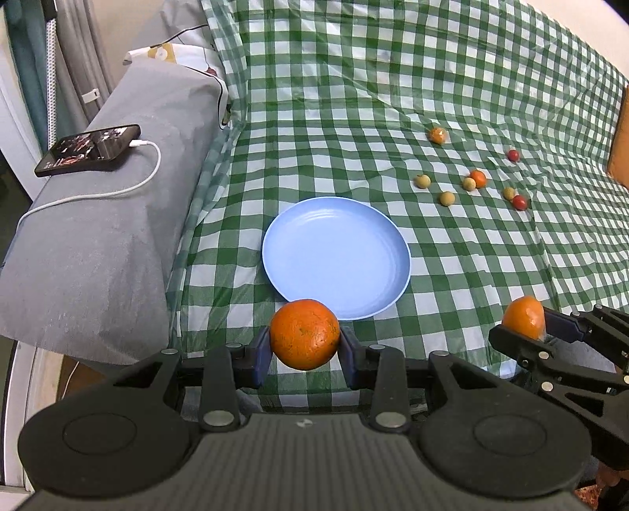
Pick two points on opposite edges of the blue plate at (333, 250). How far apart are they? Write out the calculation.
Real size ≈ 19.8 cm
Edges: (267, 230), (408, 282)
Apparent size = sqrt((408 - 267)^2 + (282 - 230)^2) = 150 px
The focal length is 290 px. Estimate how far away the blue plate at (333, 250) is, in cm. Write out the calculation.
Distance = focal length * real size / apparent size = 290 * 19.8 / 150 = 38.3 cm
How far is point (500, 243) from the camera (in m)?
0.434
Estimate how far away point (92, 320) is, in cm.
20.2
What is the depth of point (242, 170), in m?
0.498
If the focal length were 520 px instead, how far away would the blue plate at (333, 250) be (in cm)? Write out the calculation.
Distance = focal length * real size / apparent size = 520 * 19.8 / 150 = 68.6 cm
